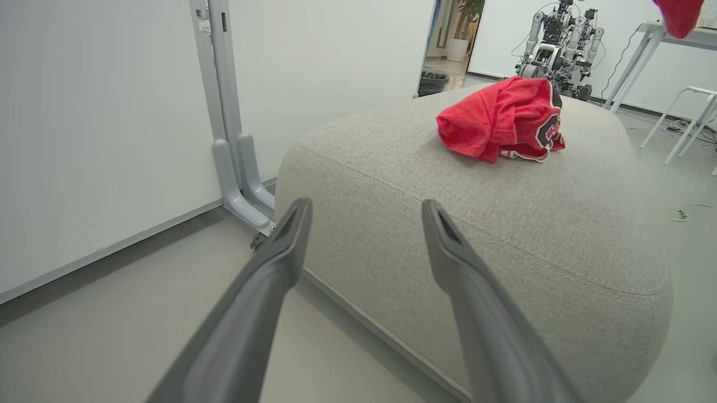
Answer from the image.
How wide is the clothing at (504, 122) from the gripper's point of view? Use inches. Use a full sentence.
Width-wise, the clothing at (504, 122) comes in at 3.7 inches.
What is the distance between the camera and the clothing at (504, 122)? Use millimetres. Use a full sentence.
In this image, the depth of the clothing at (504, 122) is roughly 320 millimetres.
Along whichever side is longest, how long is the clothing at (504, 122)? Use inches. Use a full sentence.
The maximum extent of the clothing at (504, 122) is roughly 6.0 inches.
